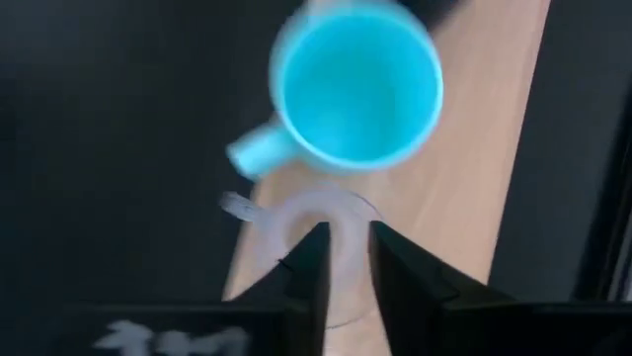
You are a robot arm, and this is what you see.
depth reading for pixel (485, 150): 261mm
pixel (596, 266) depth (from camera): 314mm
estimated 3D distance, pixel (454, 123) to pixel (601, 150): 190mm
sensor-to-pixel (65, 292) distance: 266mm
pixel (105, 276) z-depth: 270mm
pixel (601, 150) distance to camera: 324mm
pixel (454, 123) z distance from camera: 260mm
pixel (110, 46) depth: 282mm
